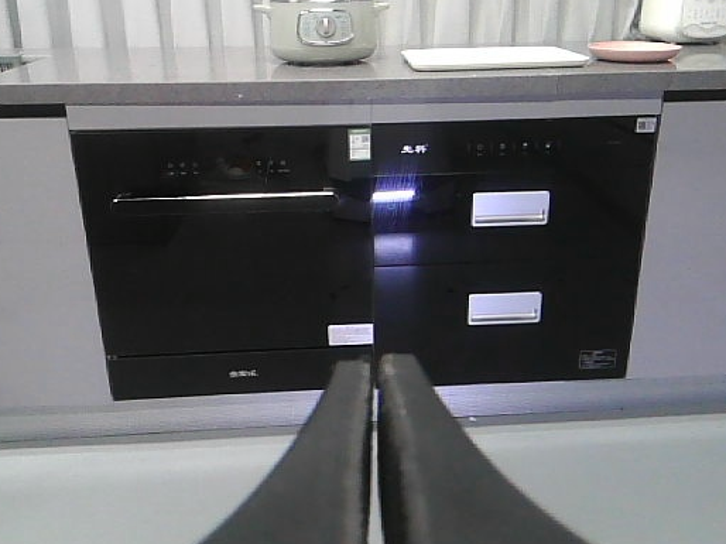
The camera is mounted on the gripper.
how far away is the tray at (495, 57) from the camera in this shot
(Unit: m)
Around 1.52 meters.
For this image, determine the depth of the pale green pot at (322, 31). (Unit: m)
Around 1.44 meters.
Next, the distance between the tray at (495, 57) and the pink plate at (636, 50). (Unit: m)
About 0.29 meters apart.
